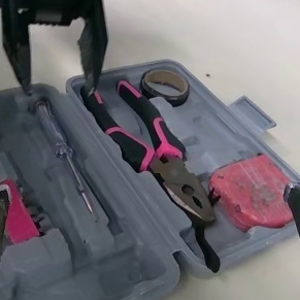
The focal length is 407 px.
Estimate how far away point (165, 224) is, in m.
0.250
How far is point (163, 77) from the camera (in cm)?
36.2
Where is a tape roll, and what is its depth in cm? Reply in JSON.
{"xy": [166, 84], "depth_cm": 35.9}
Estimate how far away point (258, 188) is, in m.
0.279
